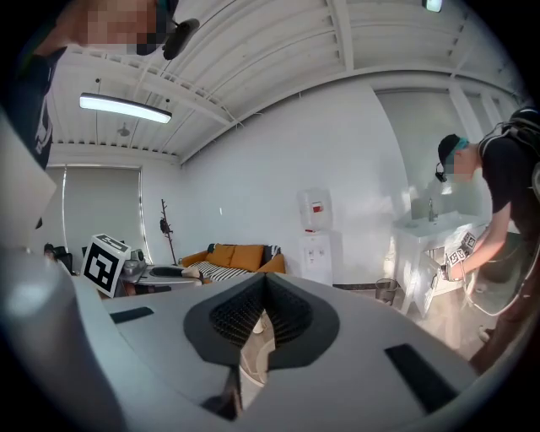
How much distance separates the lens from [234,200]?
6.946ft

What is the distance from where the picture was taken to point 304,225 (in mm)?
1363

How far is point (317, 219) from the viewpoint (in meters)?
1.274

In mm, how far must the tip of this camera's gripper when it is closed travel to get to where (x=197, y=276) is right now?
153

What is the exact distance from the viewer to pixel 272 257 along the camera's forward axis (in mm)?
1700

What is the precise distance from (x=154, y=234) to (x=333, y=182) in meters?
3.426

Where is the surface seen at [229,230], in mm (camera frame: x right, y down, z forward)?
(-704, 360, 2231)

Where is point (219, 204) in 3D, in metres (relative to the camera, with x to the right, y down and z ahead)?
(-0.908, -0.118, 2.309)

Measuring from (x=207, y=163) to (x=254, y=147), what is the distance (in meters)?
1.224

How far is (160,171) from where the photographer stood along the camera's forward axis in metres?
2.399

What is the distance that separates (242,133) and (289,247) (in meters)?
1.986

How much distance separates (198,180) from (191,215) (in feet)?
2.836

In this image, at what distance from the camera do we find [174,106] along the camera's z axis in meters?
1.296

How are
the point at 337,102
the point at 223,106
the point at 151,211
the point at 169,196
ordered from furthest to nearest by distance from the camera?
the point at 169,196, the point at 151,211, the point at 223,106, the point at 337,102

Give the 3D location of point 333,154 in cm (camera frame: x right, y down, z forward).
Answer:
(77.5, -66.3, 133.7)

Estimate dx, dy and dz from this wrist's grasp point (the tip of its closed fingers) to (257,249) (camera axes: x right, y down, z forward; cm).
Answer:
(-14.0, 49.6, 166.2)

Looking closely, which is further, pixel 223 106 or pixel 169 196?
pixel 169 196

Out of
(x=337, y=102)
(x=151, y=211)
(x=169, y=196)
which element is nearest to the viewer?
(x=337, y=102)

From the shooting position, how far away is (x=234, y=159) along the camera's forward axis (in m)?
2.069

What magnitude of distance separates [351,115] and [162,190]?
3735 millimetres

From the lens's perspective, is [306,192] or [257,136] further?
[257,136]

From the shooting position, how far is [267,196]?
1.812m

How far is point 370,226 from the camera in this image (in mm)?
1193

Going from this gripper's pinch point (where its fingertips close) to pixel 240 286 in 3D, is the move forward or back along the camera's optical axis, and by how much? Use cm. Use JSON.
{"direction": "back", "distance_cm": 2.5}

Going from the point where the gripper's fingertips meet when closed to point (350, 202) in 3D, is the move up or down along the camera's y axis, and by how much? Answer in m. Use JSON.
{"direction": "up", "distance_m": 0.153}

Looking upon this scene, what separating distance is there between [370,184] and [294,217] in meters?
0.997

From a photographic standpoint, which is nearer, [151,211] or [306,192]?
[306,192]
